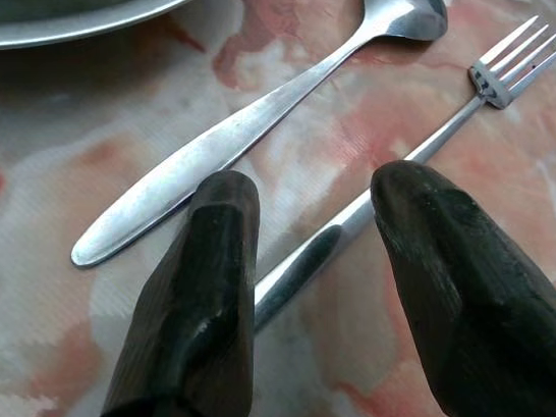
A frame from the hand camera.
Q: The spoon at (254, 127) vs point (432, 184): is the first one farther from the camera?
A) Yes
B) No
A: A
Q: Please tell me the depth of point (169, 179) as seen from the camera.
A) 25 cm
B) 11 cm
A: B
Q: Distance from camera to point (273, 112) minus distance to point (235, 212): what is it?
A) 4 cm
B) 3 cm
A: A
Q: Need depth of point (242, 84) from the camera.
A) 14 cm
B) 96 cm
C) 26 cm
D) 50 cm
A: A
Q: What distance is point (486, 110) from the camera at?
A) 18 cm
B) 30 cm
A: A
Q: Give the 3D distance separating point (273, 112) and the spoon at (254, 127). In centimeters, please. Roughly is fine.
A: 1 cm
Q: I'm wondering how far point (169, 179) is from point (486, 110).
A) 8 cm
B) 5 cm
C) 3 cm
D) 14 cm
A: D
